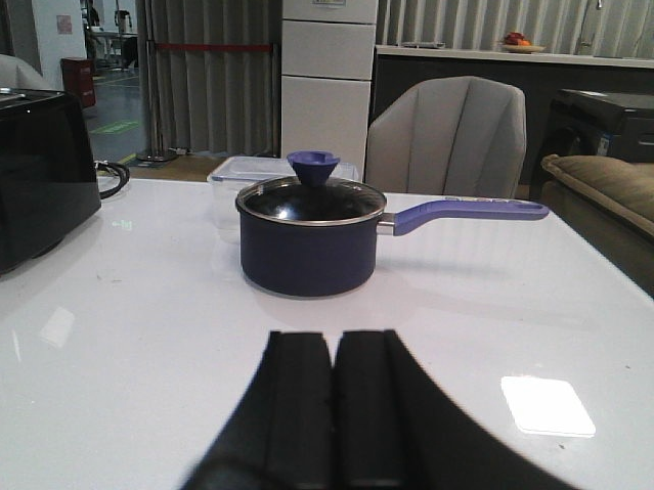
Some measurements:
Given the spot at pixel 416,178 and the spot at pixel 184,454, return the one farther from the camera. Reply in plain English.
The spot at pixel 416,178 is deeper.
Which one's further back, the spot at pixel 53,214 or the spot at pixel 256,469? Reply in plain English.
Farther: the spot at pixel 53,214
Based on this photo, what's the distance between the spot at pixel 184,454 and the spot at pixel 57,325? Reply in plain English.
About 21.3 cm, straight-line.
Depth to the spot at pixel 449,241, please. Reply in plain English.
Estimated at 71.9 cm.
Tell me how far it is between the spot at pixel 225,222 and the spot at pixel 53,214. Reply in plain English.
Approximately 21.4 cm.
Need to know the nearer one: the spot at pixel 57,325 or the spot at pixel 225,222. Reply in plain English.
The spot at pixel 57,325 is closest.
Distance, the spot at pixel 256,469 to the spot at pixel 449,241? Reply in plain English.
roughly 67.4 cm
